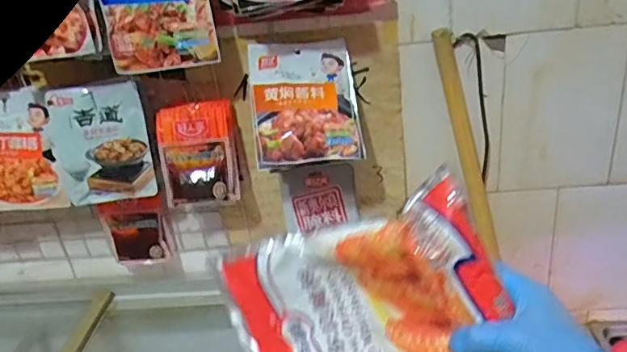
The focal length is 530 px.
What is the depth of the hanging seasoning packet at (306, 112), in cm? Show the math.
Edges: (298, 44), (312, 162)
Real size ~ 19.0 cm
Size in pixels = sqrt((312 - 298)**2 + (162 - 44)**2) = 119 px
Distance = focal length * real size / size in pixels = 530 * 19.0 / 119 = 84.6 cm
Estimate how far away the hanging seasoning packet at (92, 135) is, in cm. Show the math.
Edges: (90, 85), (105, 202)
Real size ~ 20.2 cm
Size in pixels = sqrt((105 - 90)**2 + (202 - 85)**2) = 118 px
Distance = focal length * real size / size in pixels = 530 * 20.2 / 118 = 90.7 cm
